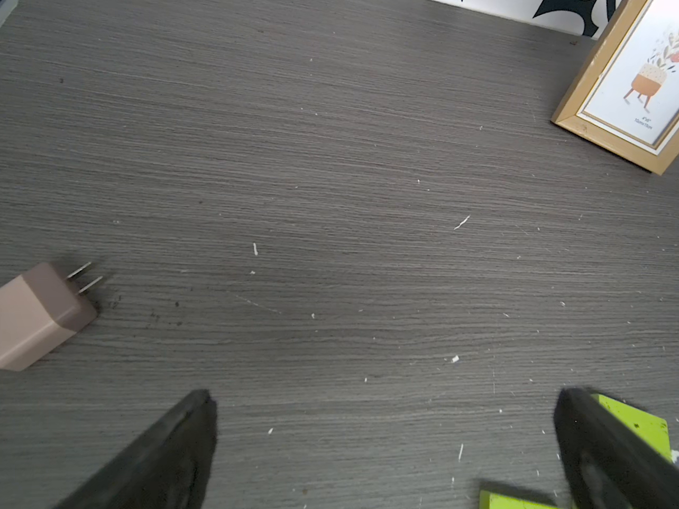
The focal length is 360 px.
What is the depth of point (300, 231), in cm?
29.3
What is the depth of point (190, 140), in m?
0.309
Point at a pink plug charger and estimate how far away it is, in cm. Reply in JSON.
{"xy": [27, 315], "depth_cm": 20.4}
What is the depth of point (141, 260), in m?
0.255
